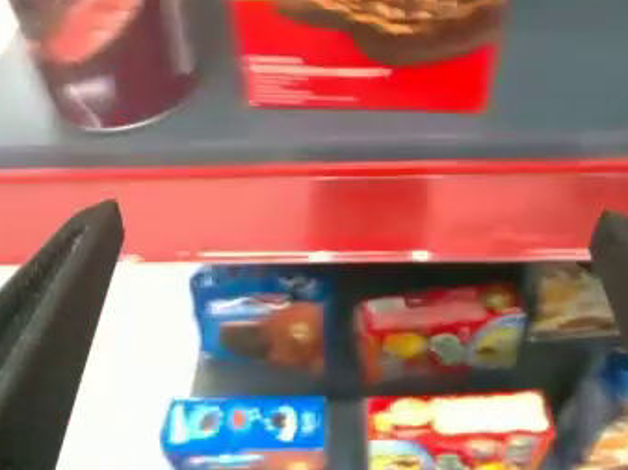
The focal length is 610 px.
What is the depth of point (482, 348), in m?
0.558
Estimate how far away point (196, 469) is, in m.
0.491
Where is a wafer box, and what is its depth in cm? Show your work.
Pixel: (368, 0)
Endpoints: (233, 15), (502, 15)
Apparent size = 502 − 233 = 269 px
Physical size ≈ 9.3 cm
Depth = focal length × physical size ÷ apparent size = 610 × 9.3 ÷ 269 = 21.1 cm
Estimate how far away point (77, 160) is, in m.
0.237
